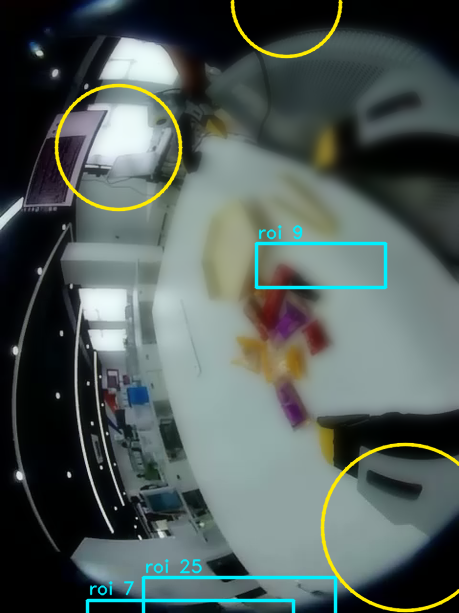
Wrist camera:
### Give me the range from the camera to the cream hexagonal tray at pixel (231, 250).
about 16.6 inches

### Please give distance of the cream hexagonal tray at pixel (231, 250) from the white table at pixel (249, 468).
about 20.1 inches

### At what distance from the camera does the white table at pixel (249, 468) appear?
about 13.8 inches

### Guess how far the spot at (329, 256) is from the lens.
about 8.9 inches

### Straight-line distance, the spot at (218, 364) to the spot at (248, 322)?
about 6.7 inches

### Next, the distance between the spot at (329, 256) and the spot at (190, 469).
about 95.5 inches

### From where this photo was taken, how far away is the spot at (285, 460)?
about 10.3 inches

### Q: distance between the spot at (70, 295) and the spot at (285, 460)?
about 240.0 inches

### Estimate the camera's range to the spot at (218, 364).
about 18.9 inches

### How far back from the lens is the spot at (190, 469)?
about 62.3 inches

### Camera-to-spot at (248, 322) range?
about 14.8 inches

